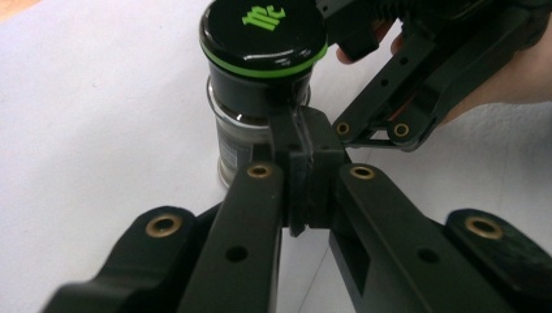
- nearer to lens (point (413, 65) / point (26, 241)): point (413, 65)
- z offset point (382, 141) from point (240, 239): 6 cm
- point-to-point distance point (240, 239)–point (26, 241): 16 cm
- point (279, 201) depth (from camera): 7 cm
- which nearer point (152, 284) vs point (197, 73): point (152, 284)
